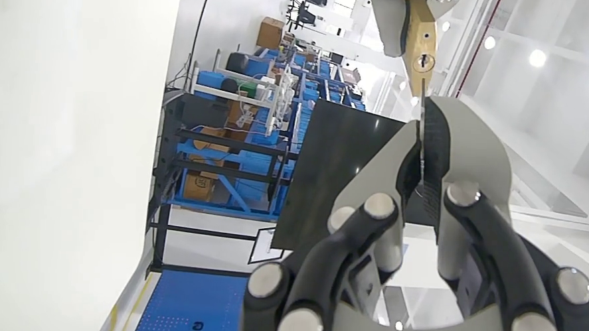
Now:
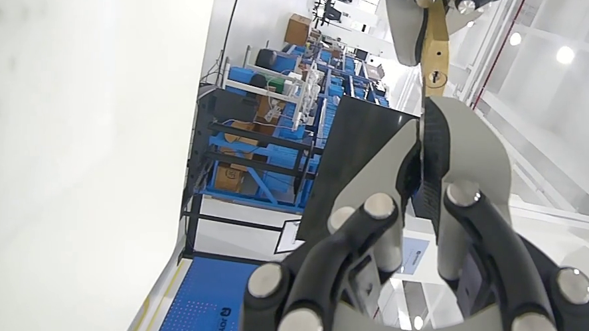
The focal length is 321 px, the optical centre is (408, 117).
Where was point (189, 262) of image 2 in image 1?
[158, 275]
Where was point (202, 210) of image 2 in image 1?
[171, 221]
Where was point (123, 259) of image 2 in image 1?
[84, 274]
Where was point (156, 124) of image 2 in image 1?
[118, 131]
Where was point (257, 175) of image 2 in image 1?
[229, 183]
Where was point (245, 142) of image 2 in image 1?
[215, 148]
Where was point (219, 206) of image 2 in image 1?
[188, 216]
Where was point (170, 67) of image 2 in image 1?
[132, 70]
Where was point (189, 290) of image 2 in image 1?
[158, 305]
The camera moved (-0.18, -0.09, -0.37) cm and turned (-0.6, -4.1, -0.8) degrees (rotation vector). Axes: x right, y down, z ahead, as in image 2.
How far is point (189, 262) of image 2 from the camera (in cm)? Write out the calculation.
Same point in image 1: (158, 275)
Lens distortion: too large to triangulate
Depth ≈ 314.2 cm
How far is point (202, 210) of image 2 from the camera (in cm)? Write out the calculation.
Same point in image 1: (171, 221)
Lens distortion: too large to triangulate
Depth ≈ 289.5 cm
